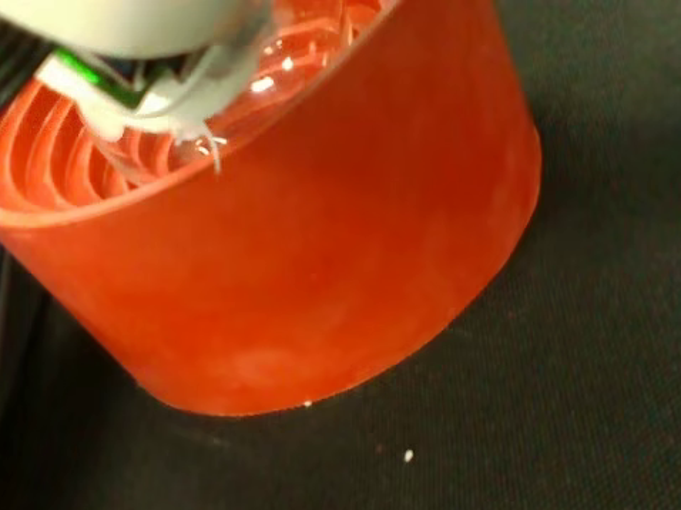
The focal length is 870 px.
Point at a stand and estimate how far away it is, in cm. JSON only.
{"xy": [274, 242], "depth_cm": 12.2}
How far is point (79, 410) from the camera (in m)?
0.171
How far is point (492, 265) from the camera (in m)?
0.141
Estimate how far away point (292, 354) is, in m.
0.137
